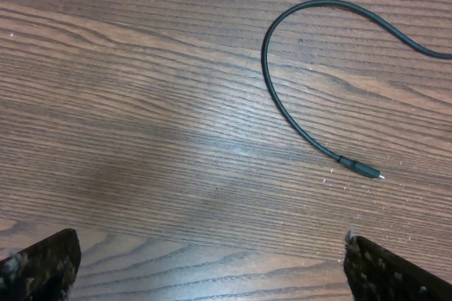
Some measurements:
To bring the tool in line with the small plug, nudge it right.
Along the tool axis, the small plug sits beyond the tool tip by 13 cm.
